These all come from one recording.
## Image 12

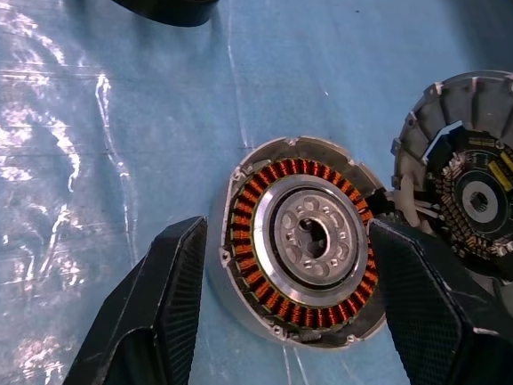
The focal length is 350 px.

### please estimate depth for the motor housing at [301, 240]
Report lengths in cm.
15.9 cm

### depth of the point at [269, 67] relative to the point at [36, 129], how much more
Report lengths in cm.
7.1 cm

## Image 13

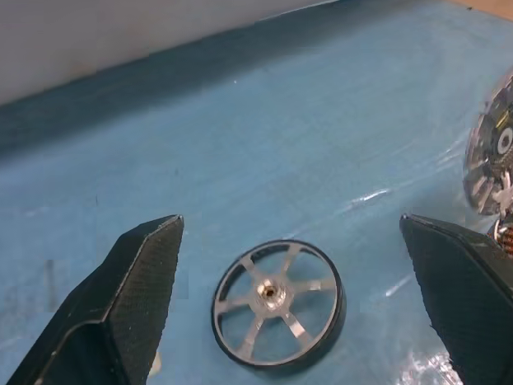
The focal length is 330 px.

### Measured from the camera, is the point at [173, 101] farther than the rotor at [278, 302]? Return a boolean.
True

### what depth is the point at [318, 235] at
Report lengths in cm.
24.4 cm

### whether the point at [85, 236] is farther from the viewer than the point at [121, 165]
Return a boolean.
False

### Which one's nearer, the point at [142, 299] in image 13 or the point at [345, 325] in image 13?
The point at [142, 299] in image 13

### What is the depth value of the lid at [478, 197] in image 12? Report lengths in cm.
13.7 cm

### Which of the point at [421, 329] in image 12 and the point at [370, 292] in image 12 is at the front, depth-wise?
The point at [421, 329] in image 12

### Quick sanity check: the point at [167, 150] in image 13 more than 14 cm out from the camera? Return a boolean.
True

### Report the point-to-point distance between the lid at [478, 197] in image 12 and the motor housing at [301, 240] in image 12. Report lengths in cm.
7.2 cm

